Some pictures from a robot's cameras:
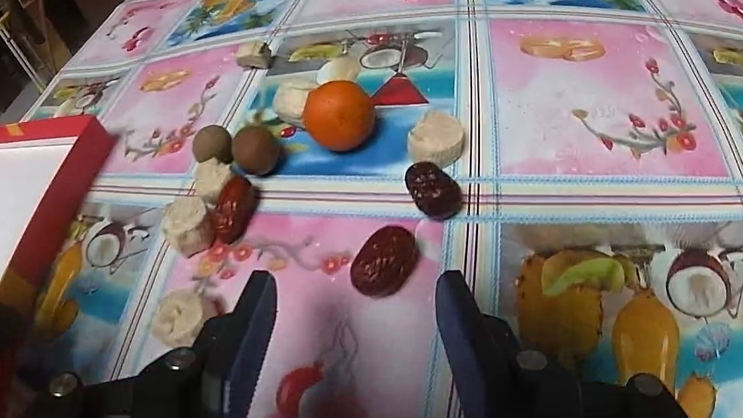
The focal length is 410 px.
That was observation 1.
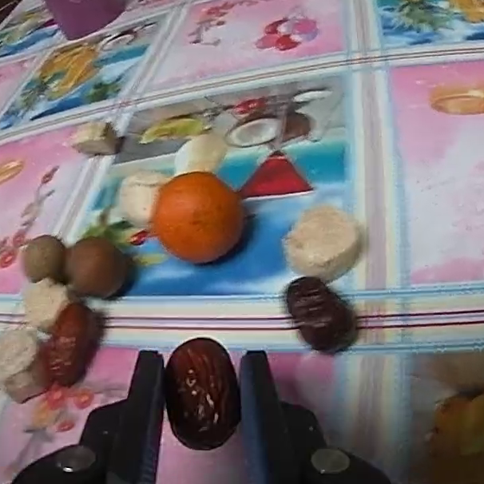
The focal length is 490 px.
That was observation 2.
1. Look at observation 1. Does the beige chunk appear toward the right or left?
left
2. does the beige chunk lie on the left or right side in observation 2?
right
